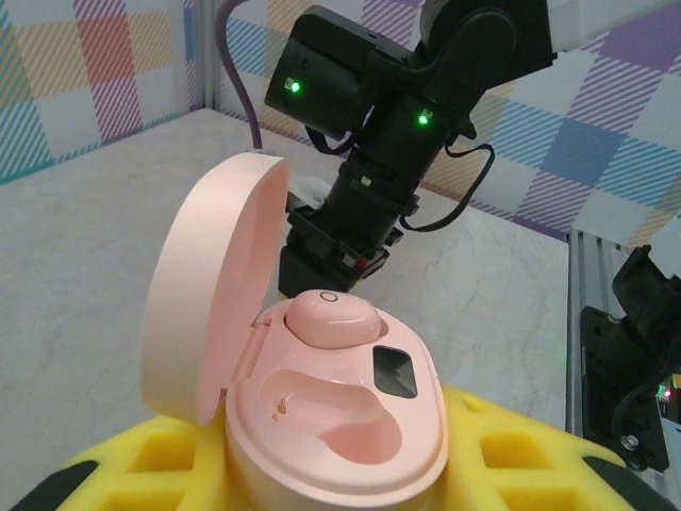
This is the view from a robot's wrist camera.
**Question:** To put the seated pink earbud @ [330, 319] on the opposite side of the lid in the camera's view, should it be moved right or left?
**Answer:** left

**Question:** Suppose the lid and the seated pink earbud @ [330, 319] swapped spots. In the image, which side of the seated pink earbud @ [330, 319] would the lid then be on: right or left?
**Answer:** right

